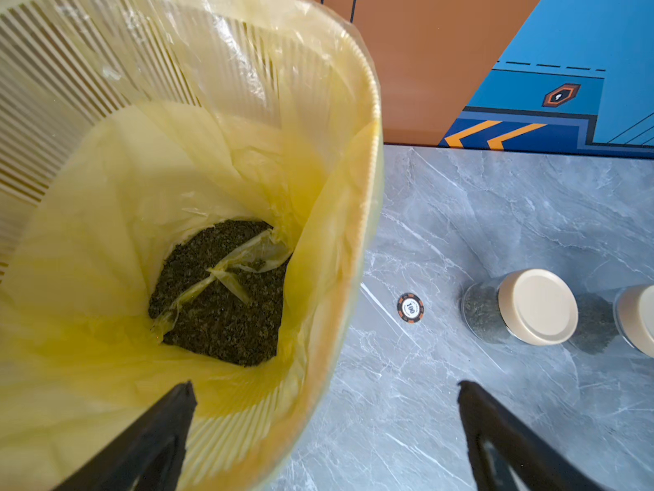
Prompt: From the camera, how far is the point at (108, 472)?
Options: 0.23 metres | 0.12 metres | 0.03 metres | 0.06 metres
Response: 0.06 metres

Prompt: I want to know how far the point at (634, 170) is from the camera.
Options: 0.53 metres | 0.30 metres
Response: 0.53 metres

Prompt: In this photo, does the point at (406, 272) lie less than 1 metre from the point the shot was taken from?
Options: No | Yes
Response: Yes

Prompt: How much farther off is the point at (602, 125) than the point at (616, 83)?
Options: 0.25 metres | 0.08 metres | 0.14 metres
Response: 0.08 metres

Prompt: Tell me which of the point at (192, 458) and the point at (550, 375) sits nearer to the lens.
Options: the point at (192, 458) | the point at (550, 375)
Response: the point at (192, 458)

